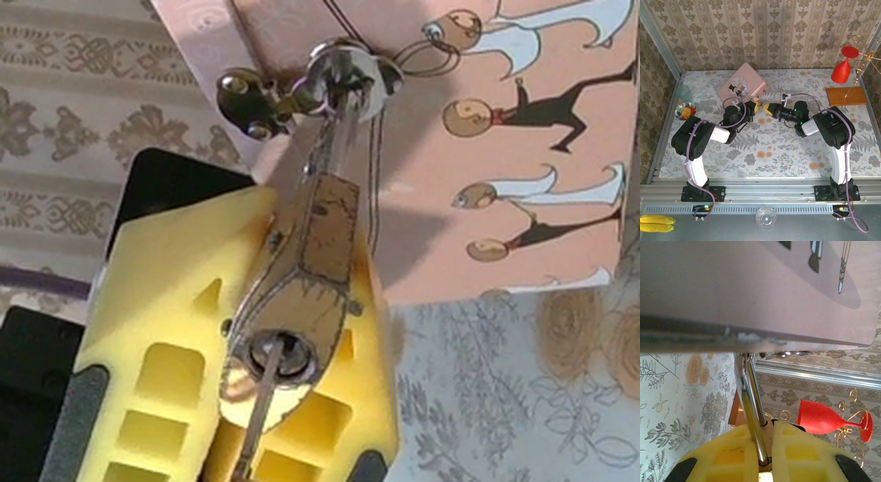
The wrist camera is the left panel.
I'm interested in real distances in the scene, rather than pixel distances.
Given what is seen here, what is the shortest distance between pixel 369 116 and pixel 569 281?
9.7cm

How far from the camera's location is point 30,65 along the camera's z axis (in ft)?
2.11

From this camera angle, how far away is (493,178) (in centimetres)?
18.5

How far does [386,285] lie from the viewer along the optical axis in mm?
222

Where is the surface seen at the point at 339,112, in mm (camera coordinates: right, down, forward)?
(3, -24, 145)

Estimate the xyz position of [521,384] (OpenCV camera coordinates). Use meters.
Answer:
(0.073, 0.053, 0.300)

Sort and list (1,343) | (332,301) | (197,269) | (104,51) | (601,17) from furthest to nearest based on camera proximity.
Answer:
(104,51) > (1,343) > (601,17) > (197,269) > (332,301)

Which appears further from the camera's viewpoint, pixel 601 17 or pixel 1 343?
pixel 1 343

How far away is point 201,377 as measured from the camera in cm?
12.7

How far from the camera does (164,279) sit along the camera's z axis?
12.2cm

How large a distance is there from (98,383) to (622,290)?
17.7cm

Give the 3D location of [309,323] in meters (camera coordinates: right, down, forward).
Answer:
(-0.002, 0.010, 0.100)

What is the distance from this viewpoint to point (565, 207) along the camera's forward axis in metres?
0.19

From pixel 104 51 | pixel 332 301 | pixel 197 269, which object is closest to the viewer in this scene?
pixel 332 301

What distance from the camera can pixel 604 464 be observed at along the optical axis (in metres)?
0.24

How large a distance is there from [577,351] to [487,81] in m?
0.14

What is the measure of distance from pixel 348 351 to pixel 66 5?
1.993ft

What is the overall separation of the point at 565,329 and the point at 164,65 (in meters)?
0.48

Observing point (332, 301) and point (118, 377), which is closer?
point (332, 301)

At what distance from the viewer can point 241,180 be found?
0.725 feet

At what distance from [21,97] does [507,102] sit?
573 mm

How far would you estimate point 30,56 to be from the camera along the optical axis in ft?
2.11

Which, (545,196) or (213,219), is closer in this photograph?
(213,219)
